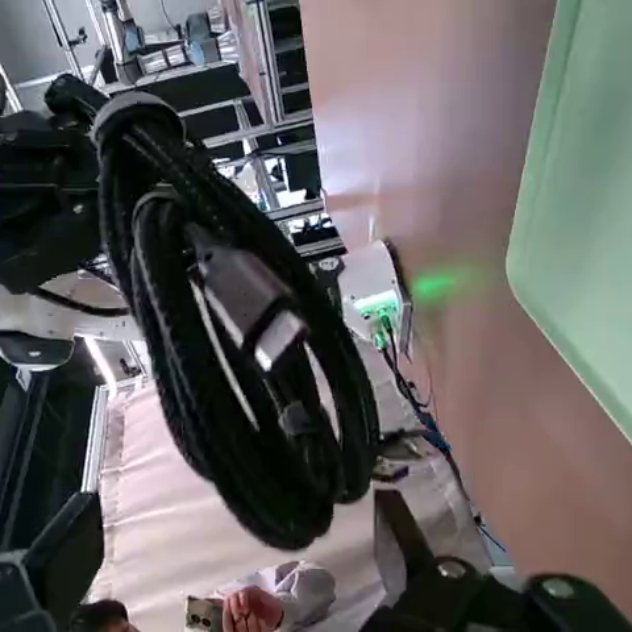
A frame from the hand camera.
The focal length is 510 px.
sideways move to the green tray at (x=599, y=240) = 25.1 cm right.
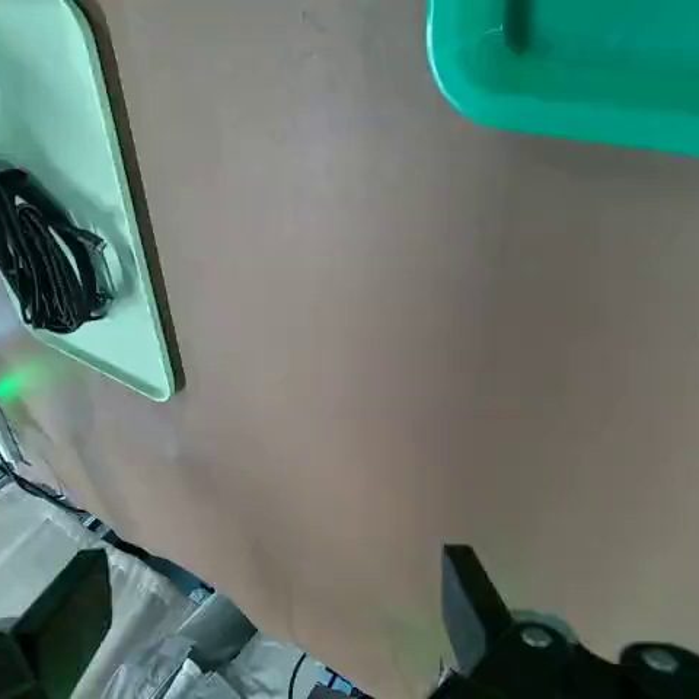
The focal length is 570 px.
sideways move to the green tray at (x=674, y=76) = 14.9 cm right.
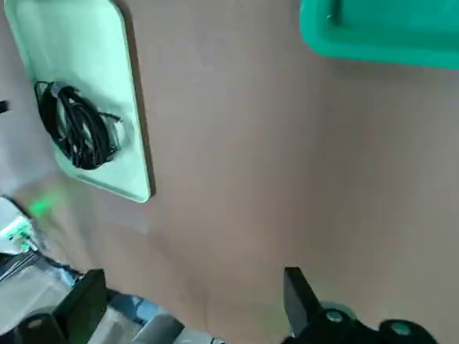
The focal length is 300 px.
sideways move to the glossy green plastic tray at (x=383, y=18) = 17.3 cm right.
